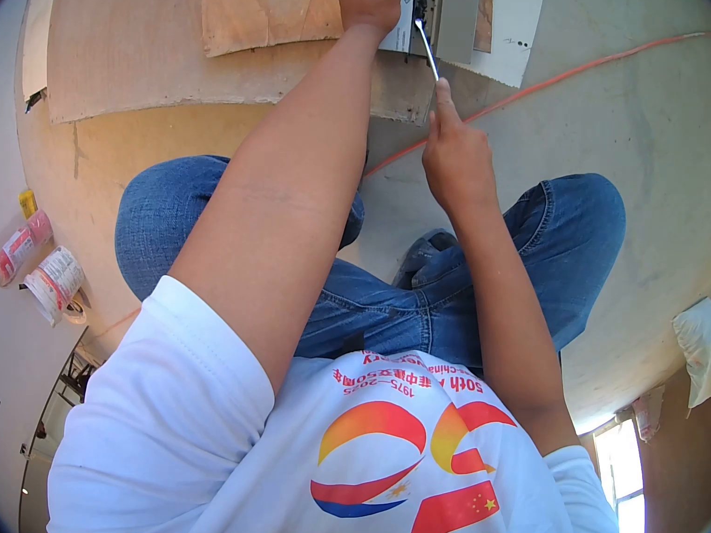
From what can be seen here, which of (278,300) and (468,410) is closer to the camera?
(278,300)

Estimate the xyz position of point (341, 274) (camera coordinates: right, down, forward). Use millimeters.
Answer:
(-15, 9, 312)

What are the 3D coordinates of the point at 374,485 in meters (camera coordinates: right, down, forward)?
(0.011, 0.129, 0.132)

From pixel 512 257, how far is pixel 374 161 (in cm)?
37.7

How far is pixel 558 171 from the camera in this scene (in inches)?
19.21

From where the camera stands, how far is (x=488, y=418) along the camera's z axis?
194 mm

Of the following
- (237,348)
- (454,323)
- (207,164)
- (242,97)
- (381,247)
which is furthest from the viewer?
(381,247)

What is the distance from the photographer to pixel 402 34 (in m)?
0.267

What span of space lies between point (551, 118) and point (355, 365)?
57.9 cm

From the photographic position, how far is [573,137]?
1.413ft

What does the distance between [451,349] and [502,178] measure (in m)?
0.403

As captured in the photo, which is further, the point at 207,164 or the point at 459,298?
the point at 459,298

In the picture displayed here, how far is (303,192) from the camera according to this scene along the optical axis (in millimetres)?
162

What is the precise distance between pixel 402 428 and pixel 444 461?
0.135 ft

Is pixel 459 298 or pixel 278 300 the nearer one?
pixel 278 300

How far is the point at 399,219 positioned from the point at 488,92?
0.340 meters

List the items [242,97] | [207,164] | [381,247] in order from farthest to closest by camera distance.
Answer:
[381,247], [242,97], [207,164]

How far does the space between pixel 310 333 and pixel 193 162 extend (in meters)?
0.189

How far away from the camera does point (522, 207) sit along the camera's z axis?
32.8 centimetres

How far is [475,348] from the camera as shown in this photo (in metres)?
0.316

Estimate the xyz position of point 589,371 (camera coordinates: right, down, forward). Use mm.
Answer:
(1223, 561, 1050)

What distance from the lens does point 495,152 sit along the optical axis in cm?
49.9

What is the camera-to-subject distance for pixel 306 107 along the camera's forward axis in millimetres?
176
